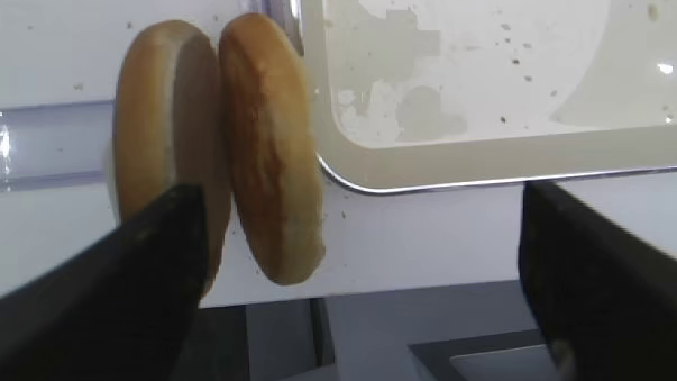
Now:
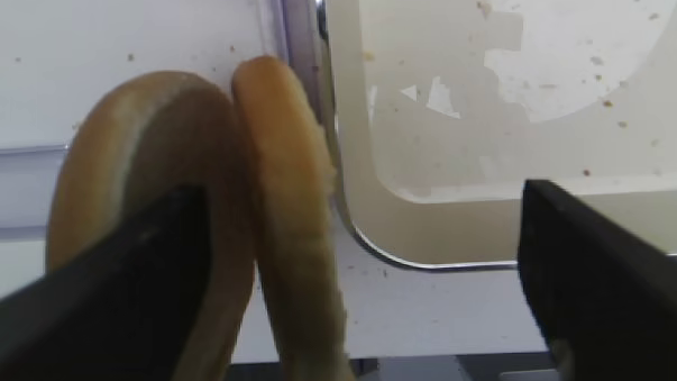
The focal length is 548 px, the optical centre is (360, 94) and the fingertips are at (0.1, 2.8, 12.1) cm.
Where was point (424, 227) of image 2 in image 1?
[377, 165]
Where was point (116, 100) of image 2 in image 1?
[152, 33]
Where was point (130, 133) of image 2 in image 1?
[170, 55]
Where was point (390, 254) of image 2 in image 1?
[350, 182]
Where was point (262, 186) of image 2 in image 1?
[262, 95]
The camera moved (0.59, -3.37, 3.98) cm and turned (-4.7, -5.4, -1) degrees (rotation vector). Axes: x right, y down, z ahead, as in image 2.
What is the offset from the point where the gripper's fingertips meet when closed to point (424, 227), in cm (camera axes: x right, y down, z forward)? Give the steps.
In image 1: (377, 165)
Lens distortion: small
Without the rotation = (377, 165) rotated by (4.7, 5.4, 1) degrees = (428, 121)
Shift in y = 121 - 227 = -106 px
Pixels from centre = 121 - 94 = 27 px
Depth = (focal length * move down - pixels from centre * move ahead) / shift = (548 * (-3.37) - 27 * 3.98) / (-106) = (-1846.76 - 107.46) / (-106) = -1954.22 / (-106) = 18.4 cm
Right of the camera = (x - centre x) * depth / focal length = (424 - 360) * 18.4 / 548 = 2.1 cm
Down from the camera = (y - centre y) * depth / focal length = (227 - 94) * 18.4 / 548 = 4.5 cm
From the fingertips = (right, down, depth) - fingertips = (2.1, 4.5, 18.4) - (0.1, 2.8, 12.1) = (2.0, 1.7, 6.3) cm
If I closed now, would that point be between the fingertips? no
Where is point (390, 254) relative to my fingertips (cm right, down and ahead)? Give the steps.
In image 1: (350, 182)
Lens distortion: small
Without the rotation = (350, 182) rotated by (4.7, 5.4, 1) degrees = (400, 137)
Shift in y = 137 - 254 = -117 px
Pixels from centre = 137 - 94 = 43 px
Depth = (focal length * move down - pixels from centre * move ahead) / shift = (548 * (-3.37) - 43 * 3.98) / (-117) = (-1846.76 - 171.14) / (-117) = -2017.9 / (-117) = 17.2 cm
Right of the camera = (x - centre x) * depth / focal length = (390 - 360) * 17.2 / 548 = 0.9 cm
Down from the camera = (y - centre y) * depth / focal length = (254 - 94) * 17.2 / 548 = 5.0 cm
From the fingertips = (right, down, depth) - fingertips = (0.9, 5.0, 17.2) - (0.1, 2.8, 12.1) = (0.8, 2.2, 5.1) cm
If I closed now, would that point be between the fingertips? no
